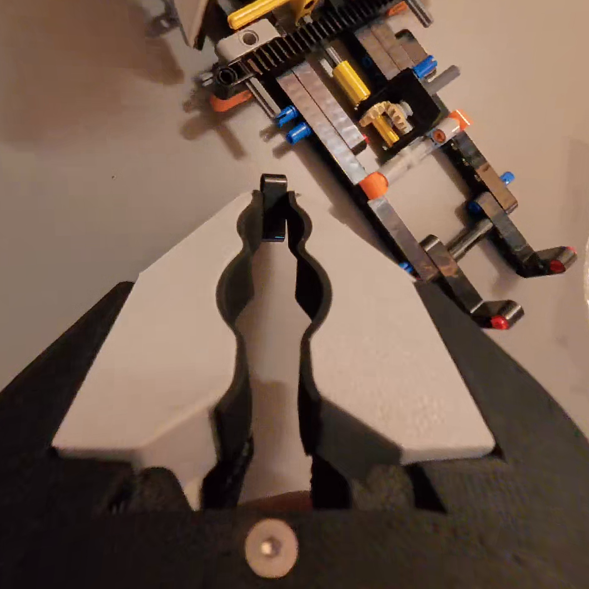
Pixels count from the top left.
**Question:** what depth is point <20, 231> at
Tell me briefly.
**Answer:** Depth: 0.144 m.

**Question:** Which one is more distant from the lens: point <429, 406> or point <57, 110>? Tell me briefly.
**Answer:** Point <57, 110>.

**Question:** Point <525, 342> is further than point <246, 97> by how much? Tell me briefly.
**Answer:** About 0.029 m further away.

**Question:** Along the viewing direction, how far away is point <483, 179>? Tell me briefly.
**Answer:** It's roughly 0.177 m from the lens.

